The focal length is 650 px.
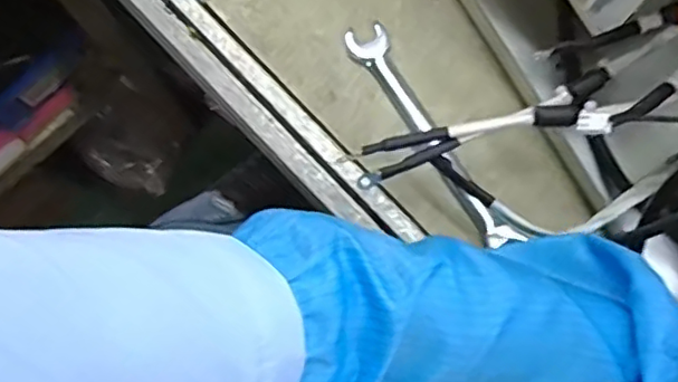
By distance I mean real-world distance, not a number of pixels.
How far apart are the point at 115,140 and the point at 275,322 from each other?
3.302 feet

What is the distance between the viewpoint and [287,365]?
0.274 meters

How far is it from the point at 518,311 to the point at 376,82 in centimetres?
24.1

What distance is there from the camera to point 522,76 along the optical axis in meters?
0.505

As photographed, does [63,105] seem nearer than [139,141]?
Yes

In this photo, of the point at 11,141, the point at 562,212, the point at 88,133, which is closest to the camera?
the point at 562,212

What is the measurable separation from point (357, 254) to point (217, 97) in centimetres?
26.3

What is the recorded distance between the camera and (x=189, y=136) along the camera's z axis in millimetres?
1256

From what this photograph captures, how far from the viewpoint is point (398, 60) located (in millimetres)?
520

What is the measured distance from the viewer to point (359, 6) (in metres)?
0.526

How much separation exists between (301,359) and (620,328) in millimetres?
195

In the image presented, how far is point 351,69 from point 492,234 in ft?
0.554

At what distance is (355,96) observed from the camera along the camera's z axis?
513 mm

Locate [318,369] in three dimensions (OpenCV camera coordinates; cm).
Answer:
(-0.9, 8.0, 29.0)

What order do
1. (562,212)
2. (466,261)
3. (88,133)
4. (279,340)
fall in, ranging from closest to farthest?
(279,340), (466,261), (562,212), (88,133)

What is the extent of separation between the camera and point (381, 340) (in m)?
0.302

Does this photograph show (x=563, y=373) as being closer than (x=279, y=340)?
No

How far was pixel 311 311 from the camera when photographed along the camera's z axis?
0.933 ft

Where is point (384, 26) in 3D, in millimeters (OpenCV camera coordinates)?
(37, -133, 524)

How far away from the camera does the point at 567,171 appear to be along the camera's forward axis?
0.498 m

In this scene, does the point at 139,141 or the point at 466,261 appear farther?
the point at 139,141

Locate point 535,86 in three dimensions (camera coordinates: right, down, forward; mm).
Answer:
(151, -80, 500)

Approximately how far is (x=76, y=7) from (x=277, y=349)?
2.033 feet
